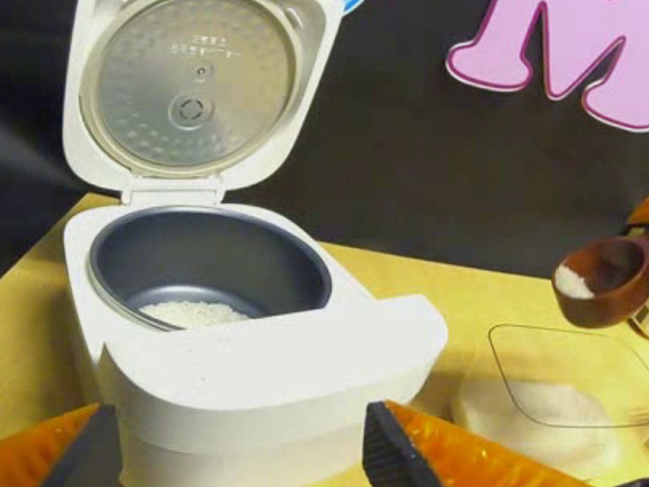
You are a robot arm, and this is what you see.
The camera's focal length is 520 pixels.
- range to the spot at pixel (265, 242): 49.6 centimeters
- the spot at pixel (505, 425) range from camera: 47.0 centimeters
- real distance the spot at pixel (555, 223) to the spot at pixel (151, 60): 65.5 centimeters
